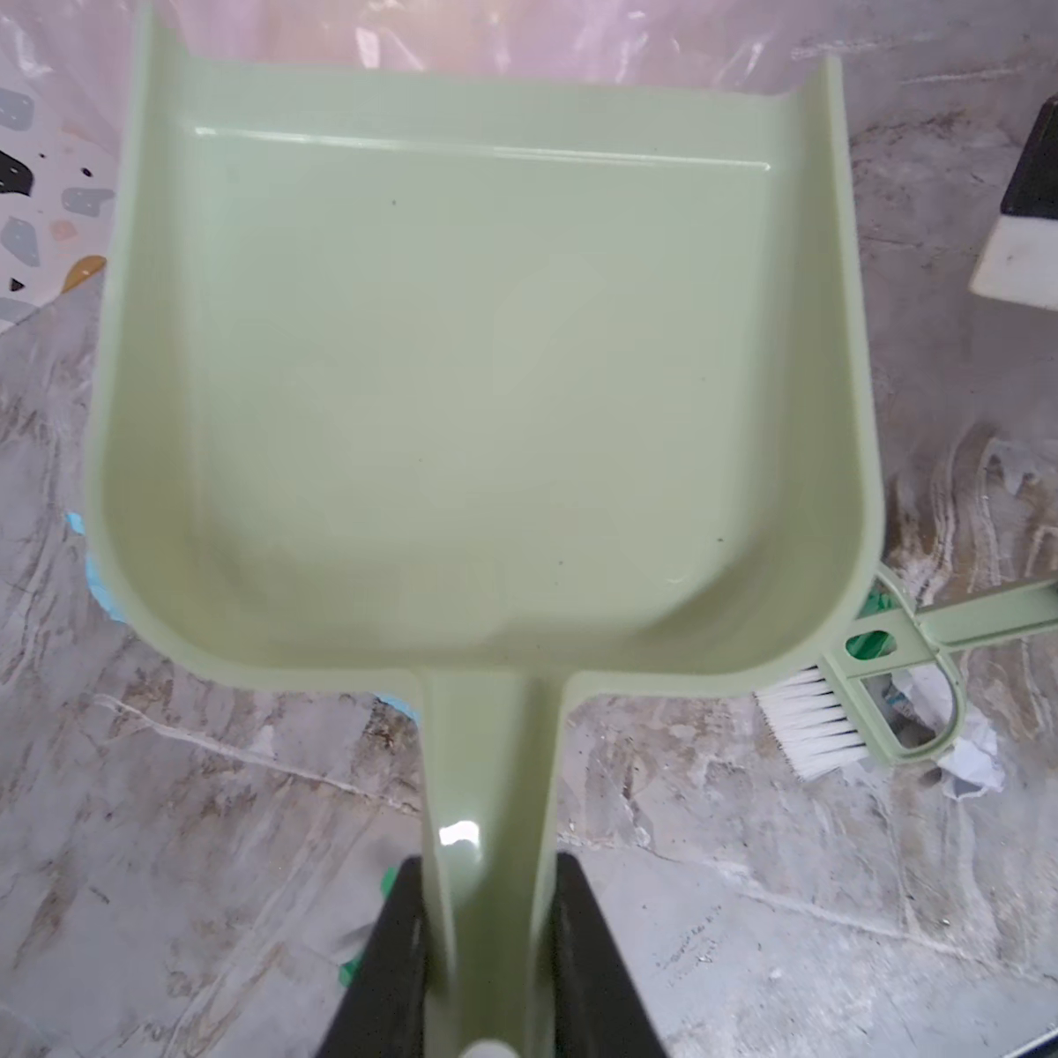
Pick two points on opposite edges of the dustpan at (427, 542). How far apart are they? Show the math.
Actual span ≈ 11.4 cm
Edge pixels: (86, 518), (871, 574)
Apparent span = √((871 - 86)² + (574 - 518)²) = 787 px
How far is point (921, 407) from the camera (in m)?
0.329
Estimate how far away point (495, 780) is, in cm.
8.4
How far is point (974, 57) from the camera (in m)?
0.379
